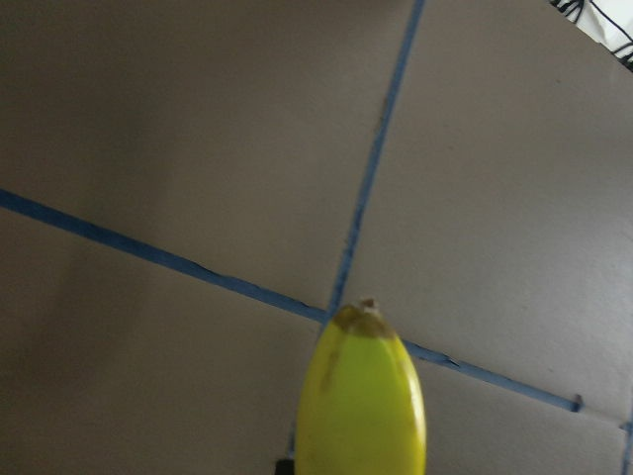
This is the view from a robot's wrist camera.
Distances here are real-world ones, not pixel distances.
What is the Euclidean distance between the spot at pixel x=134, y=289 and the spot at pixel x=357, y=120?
It's about 22.3 cm.
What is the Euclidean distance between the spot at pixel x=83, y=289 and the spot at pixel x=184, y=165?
It's about 10.7 cm.
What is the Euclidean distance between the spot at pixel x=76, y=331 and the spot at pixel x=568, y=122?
It's about 51.1 cm.
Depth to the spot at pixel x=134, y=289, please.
Estimated at 31.3 cm.
